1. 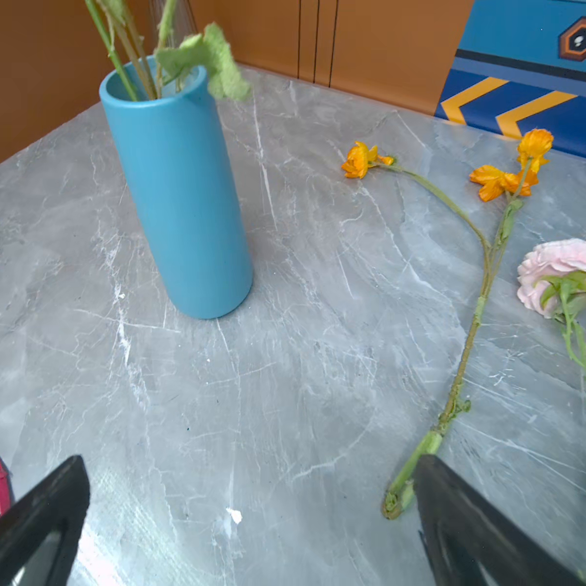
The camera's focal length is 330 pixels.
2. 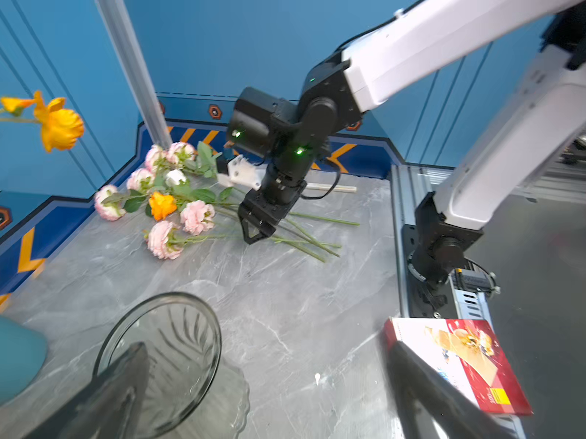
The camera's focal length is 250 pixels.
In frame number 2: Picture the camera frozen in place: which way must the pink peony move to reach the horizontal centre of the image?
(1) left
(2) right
(2) right
